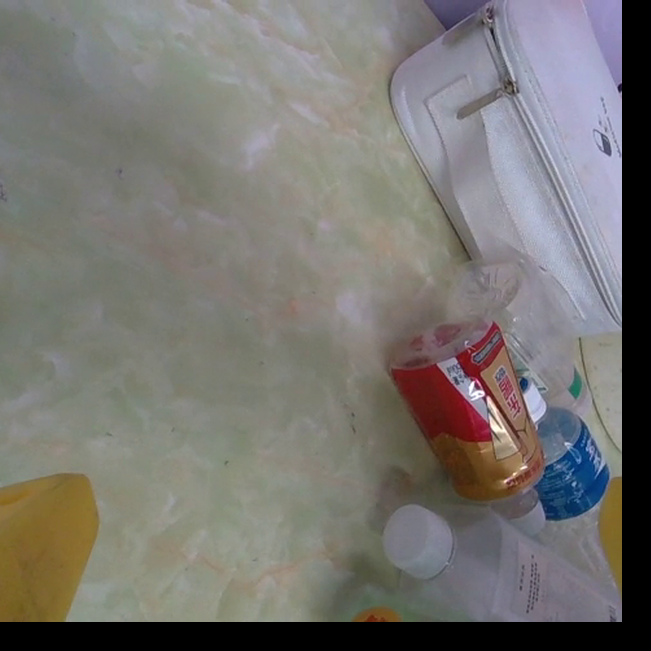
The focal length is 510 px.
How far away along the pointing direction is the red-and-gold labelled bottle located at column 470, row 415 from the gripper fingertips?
about 14.0 centimetres
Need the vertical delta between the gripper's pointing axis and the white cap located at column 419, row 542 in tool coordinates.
down: 13.5 centimetres
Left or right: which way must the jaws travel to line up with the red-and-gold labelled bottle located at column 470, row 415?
right
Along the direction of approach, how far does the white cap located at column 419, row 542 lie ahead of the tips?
about 8.4 centimetres
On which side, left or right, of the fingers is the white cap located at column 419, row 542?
right
